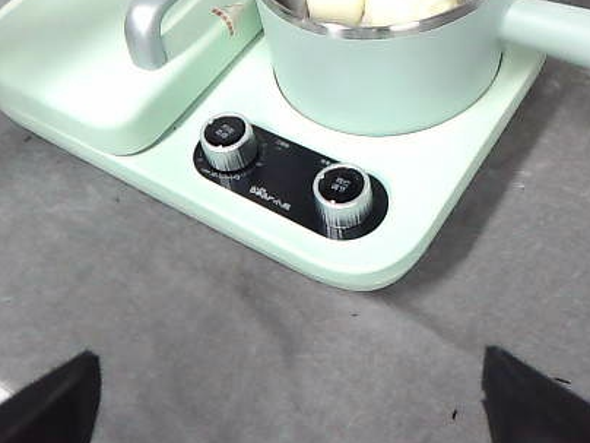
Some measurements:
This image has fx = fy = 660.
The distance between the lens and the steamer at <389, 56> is 359 mm.
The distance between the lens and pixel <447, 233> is 431 mm.
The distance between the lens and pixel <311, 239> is 376 mm.
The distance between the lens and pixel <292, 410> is 380 mm.
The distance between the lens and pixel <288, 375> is 391 mm.
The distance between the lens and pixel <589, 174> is 442 mm.
